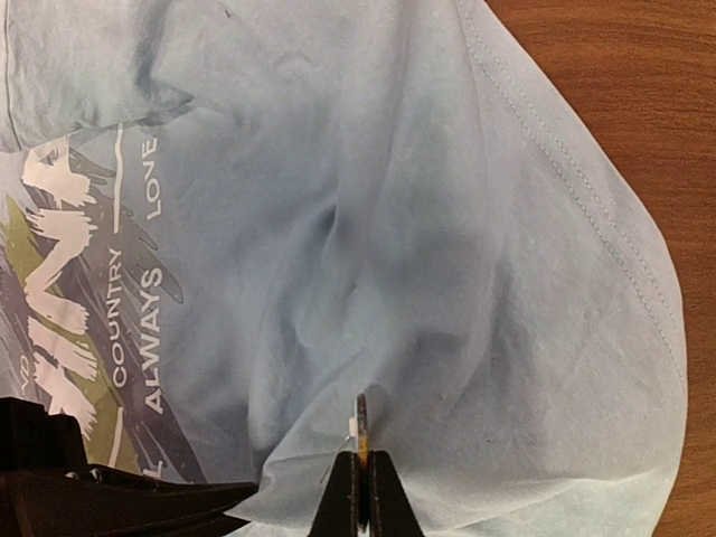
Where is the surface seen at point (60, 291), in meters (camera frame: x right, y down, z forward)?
(-0.196, 0.016, 0.191)

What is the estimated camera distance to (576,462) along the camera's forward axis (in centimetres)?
10.8

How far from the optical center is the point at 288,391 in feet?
0.436

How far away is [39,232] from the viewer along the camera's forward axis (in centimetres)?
20.4

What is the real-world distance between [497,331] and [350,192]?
2.81 inches

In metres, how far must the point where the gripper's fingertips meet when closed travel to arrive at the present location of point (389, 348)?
0.044

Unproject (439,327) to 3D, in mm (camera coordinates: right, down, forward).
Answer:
(25, 20, 123)

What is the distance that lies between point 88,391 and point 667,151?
0.308 meters

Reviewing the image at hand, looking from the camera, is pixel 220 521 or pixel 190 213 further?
pixel 190 213

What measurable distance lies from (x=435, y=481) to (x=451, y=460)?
1.0 cm

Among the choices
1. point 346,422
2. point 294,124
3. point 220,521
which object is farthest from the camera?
point 294,124

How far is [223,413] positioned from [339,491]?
95 millimetres

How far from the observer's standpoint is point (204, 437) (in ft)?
0.490

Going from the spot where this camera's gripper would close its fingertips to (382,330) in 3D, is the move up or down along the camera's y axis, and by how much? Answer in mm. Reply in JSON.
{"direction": "up", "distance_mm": 33}

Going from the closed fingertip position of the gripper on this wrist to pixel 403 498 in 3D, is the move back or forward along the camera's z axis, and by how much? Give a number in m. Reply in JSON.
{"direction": "back", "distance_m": 0.024}

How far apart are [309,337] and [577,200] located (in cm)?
10.9

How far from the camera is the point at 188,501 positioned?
91 mm

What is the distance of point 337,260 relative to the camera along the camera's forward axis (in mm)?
138

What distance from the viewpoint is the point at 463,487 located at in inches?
4.64

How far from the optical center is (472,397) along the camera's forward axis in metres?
0.121

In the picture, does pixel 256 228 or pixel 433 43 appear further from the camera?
pixel 256 228

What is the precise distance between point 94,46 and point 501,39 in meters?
0.188

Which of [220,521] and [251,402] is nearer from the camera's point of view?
[220,521]

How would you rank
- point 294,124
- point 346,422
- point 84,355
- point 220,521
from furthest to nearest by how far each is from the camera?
point 84,355 → point 294,124 → point 346,422 → point 220,521

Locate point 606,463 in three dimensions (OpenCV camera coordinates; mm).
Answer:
(87, 70, 103)

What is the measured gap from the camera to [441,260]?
126 mm

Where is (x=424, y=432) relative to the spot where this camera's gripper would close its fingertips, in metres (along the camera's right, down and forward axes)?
(0.020, 0.003, 0.030)
